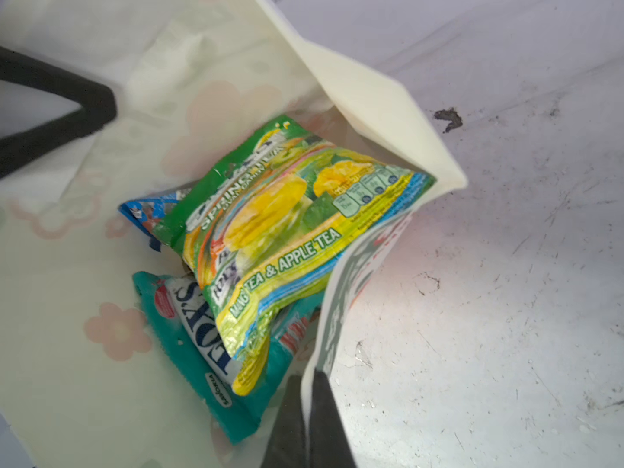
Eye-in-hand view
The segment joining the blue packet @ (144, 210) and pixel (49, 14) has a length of 11.4 cm.
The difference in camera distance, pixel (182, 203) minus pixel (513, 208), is -6.9 cm.
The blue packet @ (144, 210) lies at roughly 20.2 cm from the camera.
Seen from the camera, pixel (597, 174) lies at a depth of 24.7 cm.
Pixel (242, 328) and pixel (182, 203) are 9.5 cm apart.
